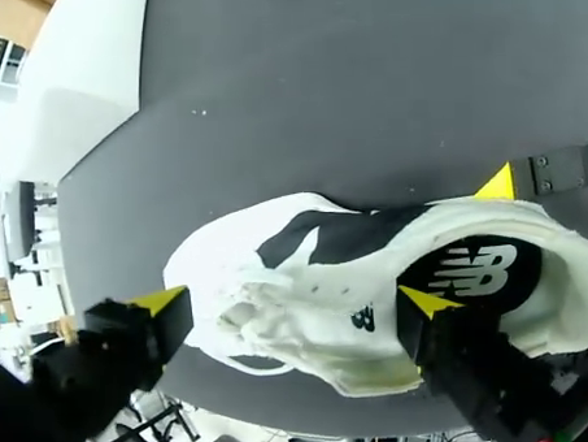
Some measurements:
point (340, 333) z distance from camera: 11.6 cm.
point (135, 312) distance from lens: 7.3 cm.
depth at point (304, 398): 22.6 cm.
